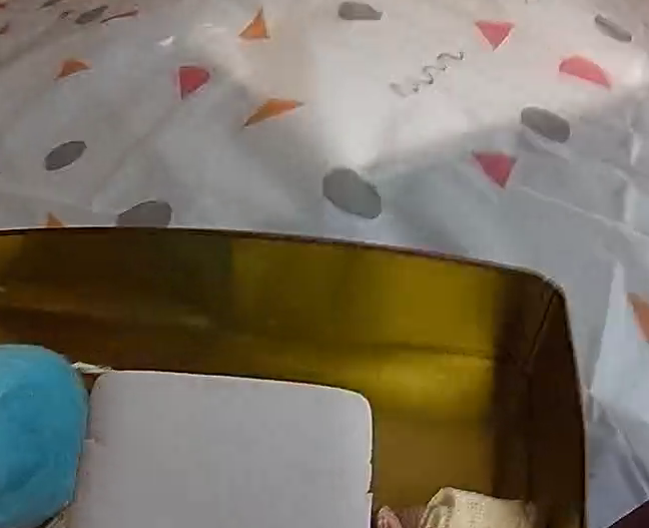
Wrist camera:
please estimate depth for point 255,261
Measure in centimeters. 22.2 cm
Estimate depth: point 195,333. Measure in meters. 0.249 m
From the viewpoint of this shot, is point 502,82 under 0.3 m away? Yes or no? no
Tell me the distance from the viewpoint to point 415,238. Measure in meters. 0.282 m
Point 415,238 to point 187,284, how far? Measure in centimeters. 10.7 cm
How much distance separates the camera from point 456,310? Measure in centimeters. 21.9 cm
